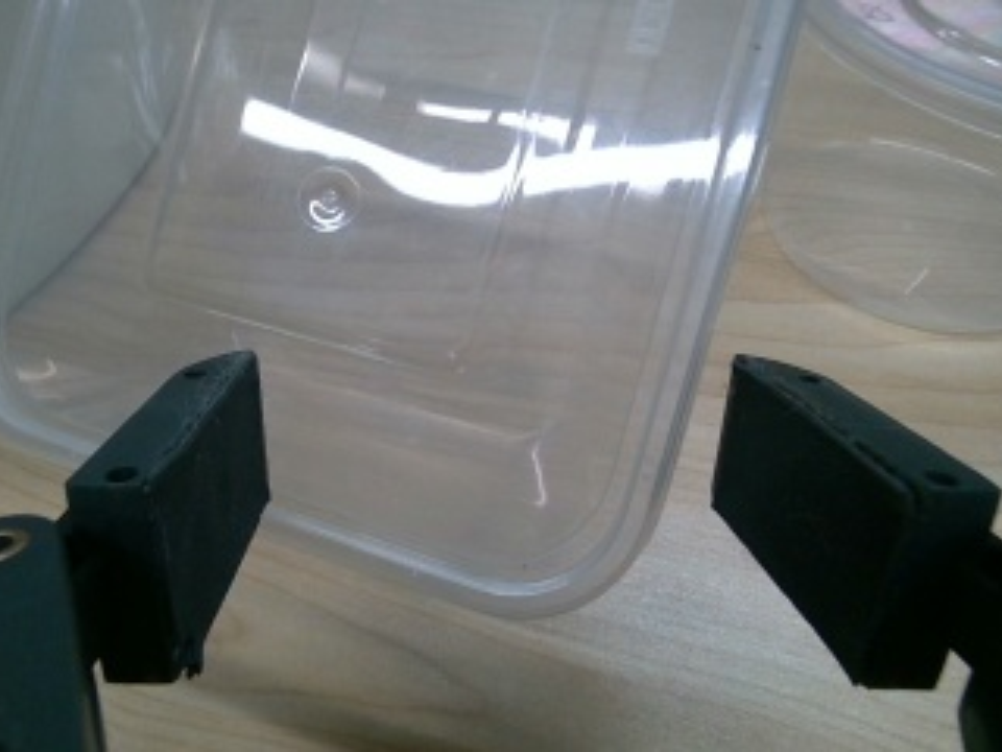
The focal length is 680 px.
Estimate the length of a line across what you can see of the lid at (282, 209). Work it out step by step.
True size ≈ 18.2 cm
Edges: (0, 134), (704, 323)
Size in the image = √((704 - 0)² + (323 - 134)²) = 729 px
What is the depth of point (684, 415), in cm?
16.2
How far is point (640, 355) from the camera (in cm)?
17.4
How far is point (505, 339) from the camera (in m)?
0.176
